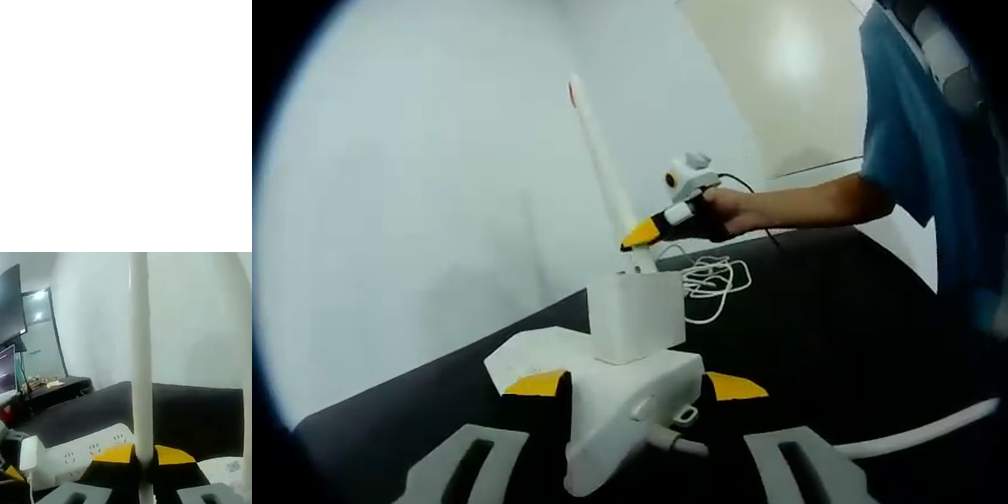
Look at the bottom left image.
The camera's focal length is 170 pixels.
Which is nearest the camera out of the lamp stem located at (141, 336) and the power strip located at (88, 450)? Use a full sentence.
For the lamp stem located at (141, 336) versus the power strip located at (88, 450), closer to the camera is the lamp stem.
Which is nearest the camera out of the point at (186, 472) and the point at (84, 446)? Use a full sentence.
For the point at (186, 472) versus the point at (84, 446), closer to the camera is the point at (186, 472).
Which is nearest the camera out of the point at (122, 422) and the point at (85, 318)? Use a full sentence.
For the point at (122, 422) versus the point at (85, 318), closer to the camera is the point at (122, 422).
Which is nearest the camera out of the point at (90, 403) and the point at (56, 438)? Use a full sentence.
For the point at (90, 403) versus the point at (56, 438), closer to the camera is the point at (56, 438).
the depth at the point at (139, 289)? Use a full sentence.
In camera coordinates, the point at (139, 289) has a depth of 2.7 inches.
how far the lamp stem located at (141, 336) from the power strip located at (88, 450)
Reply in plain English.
Straight-line distance, the lamp stem located at (141, 336) to the power strip located at (88, 450): 8.7 inches.
